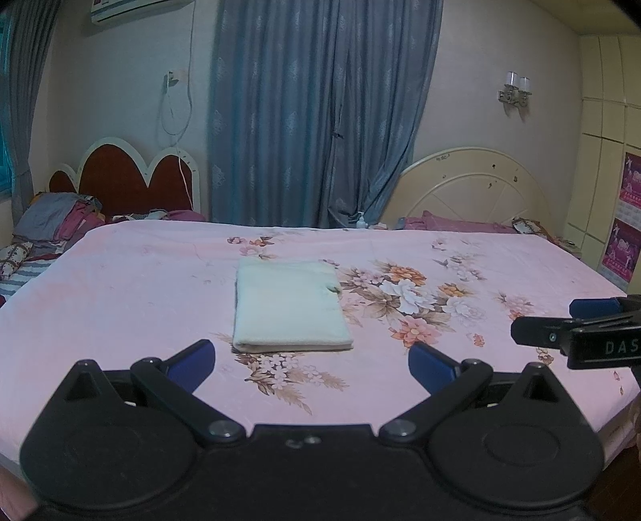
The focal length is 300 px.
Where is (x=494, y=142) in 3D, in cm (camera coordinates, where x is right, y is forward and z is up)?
(139.1, 183.2, 99.9)

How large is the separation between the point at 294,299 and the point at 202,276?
231 millimetres

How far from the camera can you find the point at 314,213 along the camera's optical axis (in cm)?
192.2

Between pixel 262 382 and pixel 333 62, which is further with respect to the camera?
pixel 333 62

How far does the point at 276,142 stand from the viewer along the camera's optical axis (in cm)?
173.5

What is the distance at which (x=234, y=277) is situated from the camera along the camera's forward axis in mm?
617

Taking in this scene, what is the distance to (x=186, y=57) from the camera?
1.464m

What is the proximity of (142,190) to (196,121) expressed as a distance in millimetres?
597

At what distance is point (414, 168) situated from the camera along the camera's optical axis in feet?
6.198

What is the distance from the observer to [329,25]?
138.9cm

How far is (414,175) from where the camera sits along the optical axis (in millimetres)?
1908

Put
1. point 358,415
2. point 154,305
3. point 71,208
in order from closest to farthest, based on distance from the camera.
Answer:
1. point 358,415
2. point 154,305
3. point 71,208

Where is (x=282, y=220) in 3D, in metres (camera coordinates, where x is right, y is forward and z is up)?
(-0.211, 1.951, 0.340)

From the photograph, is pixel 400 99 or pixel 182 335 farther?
pixel 400 99

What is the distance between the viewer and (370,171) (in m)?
1.881

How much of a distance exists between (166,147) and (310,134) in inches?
38.32

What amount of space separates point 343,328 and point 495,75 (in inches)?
93.54

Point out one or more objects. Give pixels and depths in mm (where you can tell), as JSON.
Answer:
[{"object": "pump bottle", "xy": [361, 221]}, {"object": "cream cloth", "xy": [291, 307], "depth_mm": 498}, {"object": "pink flowered bedsheet", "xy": [120, 289], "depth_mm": 520}, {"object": "red headboard", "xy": [120, 176], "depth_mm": 1686}, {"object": "cream headboard", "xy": [477, 188], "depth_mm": 1969}]
